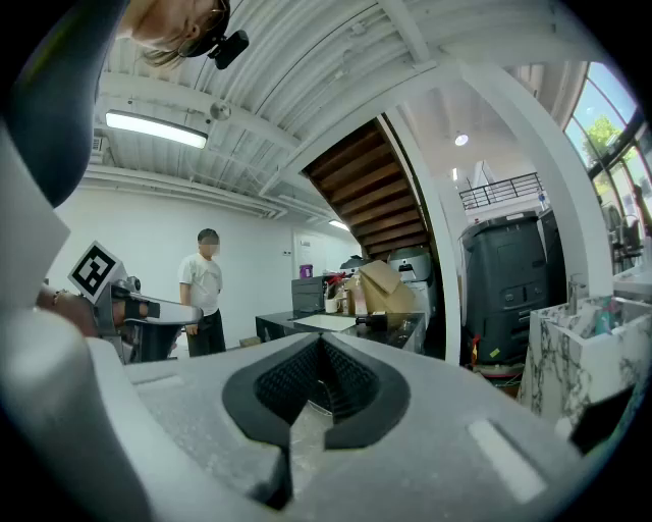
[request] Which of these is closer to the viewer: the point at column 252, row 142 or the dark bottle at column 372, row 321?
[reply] the dark bottle at column 372, row 321
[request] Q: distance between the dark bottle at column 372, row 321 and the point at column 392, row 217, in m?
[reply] about 2.233 meters
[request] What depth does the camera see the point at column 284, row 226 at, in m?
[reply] about 3.317 meters
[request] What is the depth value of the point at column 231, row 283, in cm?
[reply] about 233.6 centimeters
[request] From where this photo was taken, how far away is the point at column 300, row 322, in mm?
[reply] about 835 millimeters
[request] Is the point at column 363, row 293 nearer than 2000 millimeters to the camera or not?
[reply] yep
